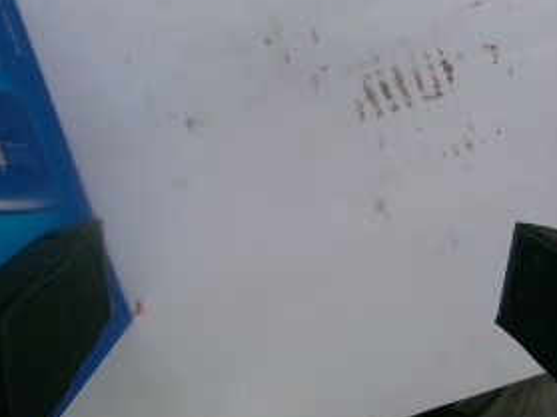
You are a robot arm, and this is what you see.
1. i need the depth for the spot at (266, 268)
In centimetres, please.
31.0 centimetres
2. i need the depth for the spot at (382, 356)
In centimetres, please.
32.5 centimetres
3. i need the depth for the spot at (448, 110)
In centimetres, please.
30.6 centimetres
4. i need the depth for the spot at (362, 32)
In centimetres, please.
29.5 centimetres
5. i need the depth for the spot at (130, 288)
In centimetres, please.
30.4 centimetres
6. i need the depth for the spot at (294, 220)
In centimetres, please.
30.7 centimetres
